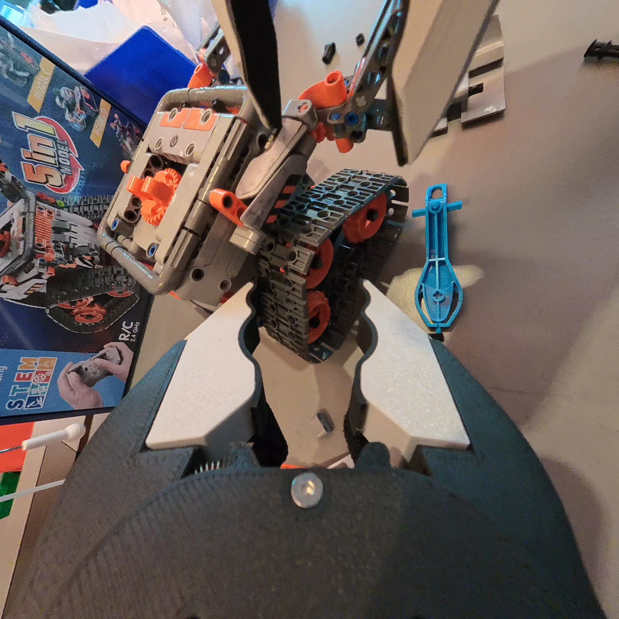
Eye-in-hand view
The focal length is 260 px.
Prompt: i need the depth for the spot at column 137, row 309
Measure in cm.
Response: About 30.1 cm

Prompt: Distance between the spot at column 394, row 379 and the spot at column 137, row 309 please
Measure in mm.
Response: About 317 mm

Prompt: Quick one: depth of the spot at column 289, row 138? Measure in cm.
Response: About 10.4 cm

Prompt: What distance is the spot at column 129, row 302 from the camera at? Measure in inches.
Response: About 11.6 in

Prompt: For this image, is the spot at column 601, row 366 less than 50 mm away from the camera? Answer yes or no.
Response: No

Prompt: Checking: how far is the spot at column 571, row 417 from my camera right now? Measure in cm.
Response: About 12.4 cm

